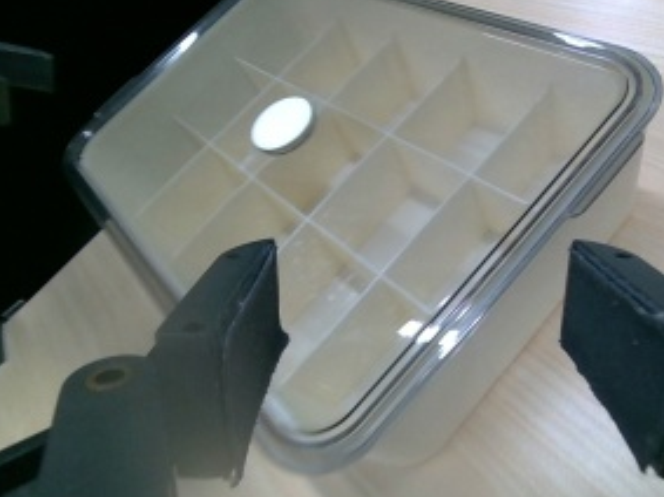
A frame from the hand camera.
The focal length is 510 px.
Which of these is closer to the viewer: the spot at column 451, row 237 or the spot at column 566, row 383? spot at column 566, row 383
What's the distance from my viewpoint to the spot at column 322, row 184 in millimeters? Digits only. 331
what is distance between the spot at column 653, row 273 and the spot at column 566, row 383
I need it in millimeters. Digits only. 153
